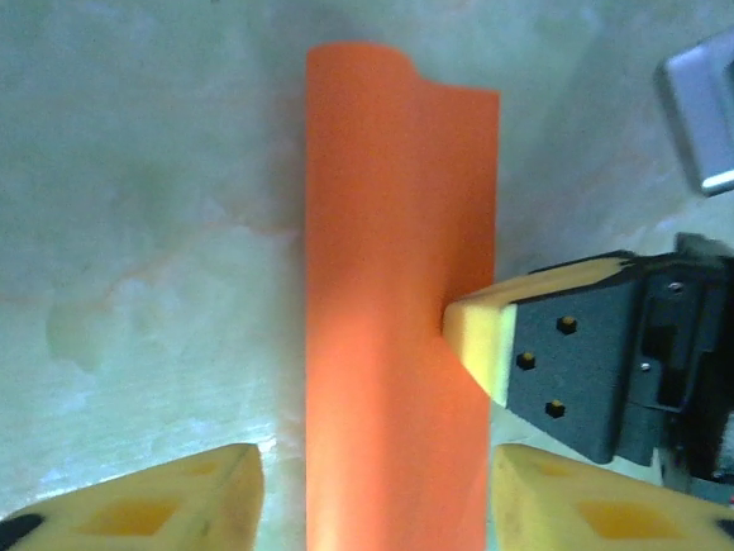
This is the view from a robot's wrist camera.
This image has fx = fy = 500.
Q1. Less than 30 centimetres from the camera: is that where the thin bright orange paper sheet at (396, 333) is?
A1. yes

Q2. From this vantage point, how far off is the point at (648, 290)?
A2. about 14.1 centimetres

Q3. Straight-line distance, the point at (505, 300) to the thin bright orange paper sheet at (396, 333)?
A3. about 3.8 centimetres

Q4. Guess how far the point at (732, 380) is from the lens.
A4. about 12.5 centimetres

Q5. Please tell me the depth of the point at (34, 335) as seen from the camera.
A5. about 13.1 centimetres

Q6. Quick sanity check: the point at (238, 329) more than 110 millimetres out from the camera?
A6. yes

